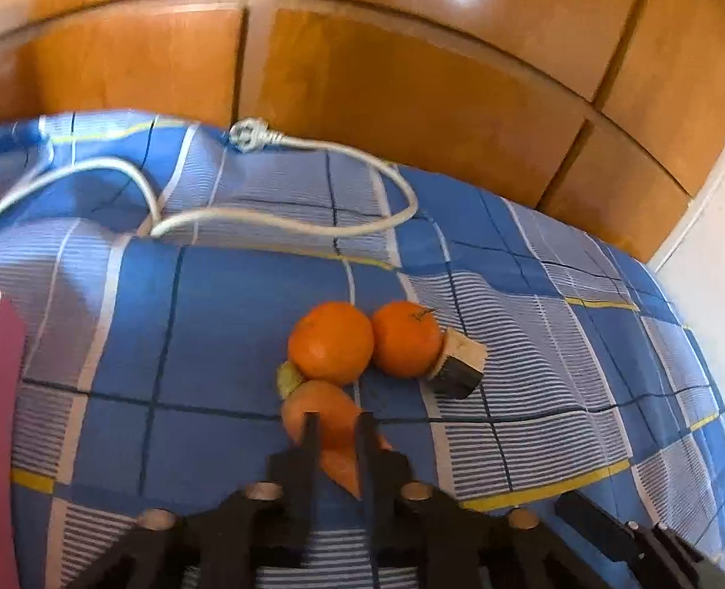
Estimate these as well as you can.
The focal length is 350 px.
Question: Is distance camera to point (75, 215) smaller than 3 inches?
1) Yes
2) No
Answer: 2

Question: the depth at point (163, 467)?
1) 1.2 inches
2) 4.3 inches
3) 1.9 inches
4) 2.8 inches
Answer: 2

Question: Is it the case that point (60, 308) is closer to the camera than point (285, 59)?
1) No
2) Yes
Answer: 2

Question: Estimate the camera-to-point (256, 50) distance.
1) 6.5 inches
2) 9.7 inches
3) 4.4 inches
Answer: 2

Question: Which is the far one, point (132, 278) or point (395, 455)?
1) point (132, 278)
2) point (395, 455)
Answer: 1

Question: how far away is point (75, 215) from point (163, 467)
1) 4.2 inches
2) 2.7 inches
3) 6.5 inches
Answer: 3

